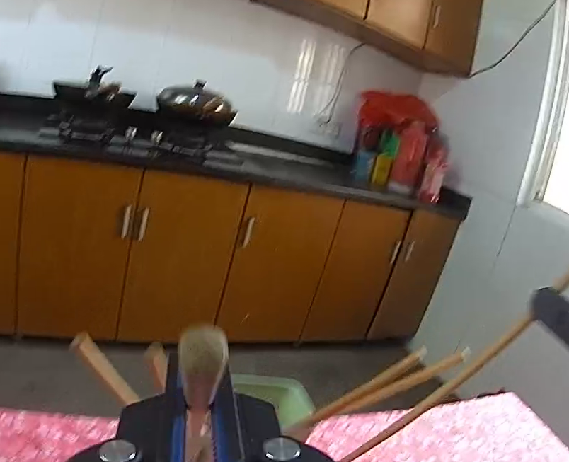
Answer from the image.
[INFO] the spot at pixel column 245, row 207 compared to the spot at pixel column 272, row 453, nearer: spot at pixel column 272, row 453
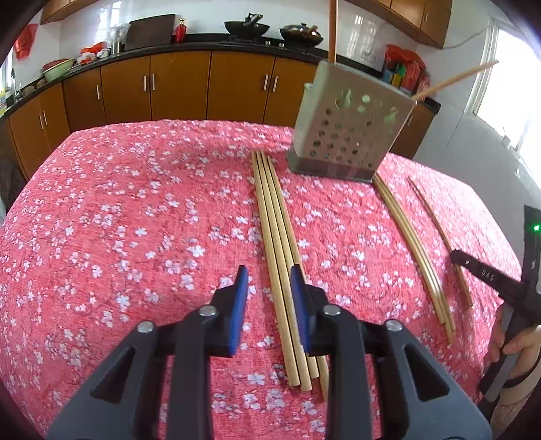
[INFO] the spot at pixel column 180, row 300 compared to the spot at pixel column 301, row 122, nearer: spot at pixel column 180, row 300
